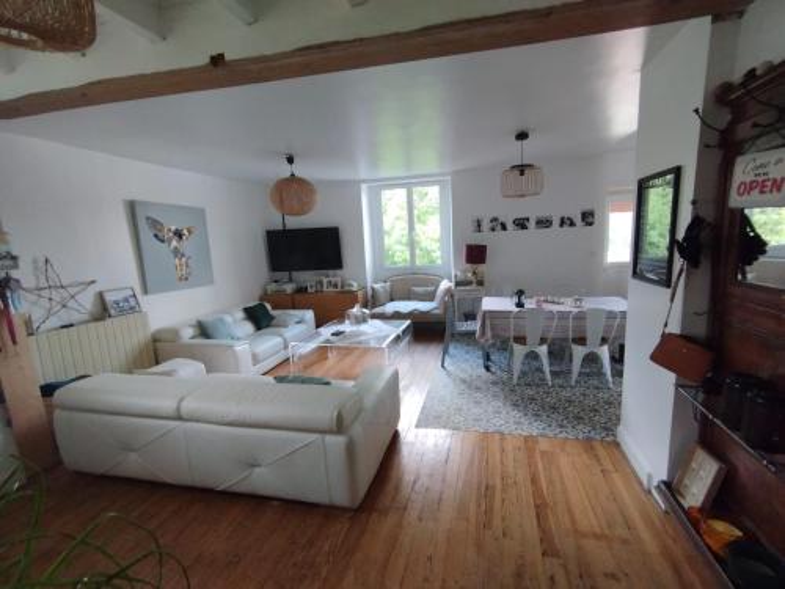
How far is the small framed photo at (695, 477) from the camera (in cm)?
175.0
